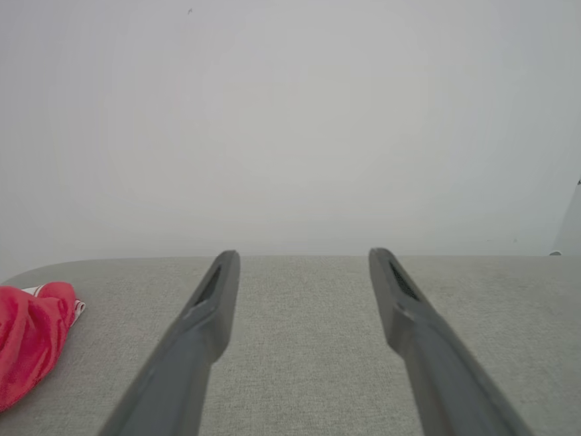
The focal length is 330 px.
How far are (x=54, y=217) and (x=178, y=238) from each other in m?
0.208

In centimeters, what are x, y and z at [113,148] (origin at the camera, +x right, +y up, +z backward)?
(-28.7, 11.4, -53.6)

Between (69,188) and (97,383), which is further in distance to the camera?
(69,188)

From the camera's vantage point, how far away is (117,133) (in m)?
0.526

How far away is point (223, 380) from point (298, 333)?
3.18 inches

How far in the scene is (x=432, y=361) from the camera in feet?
0.210

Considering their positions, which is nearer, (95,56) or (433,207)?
(95,56)

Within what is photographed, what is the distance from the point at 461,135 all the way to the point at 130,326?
60.9 centimetres

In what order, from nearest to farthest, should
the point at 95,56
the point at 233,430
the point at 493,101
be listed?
the point at 233,430 < the point at 95,56 < the point at 493,101

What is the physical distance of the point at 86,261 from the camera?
474 millimetres

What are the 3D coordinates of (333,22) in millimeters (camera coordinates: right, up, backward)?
(68, 307, -496)

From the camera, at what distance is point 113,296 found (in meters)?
0.387

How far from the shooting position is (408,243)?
0.670 metres

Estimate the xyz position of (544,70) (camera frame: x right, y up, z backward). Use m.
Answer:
(0.474, 0.275, -0.563)

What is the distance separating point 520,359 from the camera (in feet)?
0.925

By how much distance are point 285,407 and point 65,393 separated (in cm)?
17.7

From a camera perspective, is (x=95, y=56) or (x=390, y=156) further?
(x=390, y=156)

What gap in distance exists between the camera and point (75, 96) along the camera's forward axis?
0.500 m

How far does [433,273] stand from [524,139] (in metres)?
0.410

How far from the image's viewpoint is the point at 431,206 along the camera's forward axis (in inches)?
25.31

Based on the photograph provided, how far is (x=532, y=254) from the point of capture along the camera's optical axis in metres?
0.716

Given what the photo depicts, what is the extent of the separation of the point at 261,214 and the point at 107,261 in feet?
0.839

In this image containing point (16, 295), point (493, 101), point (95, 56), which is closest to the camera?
point (16, 295)
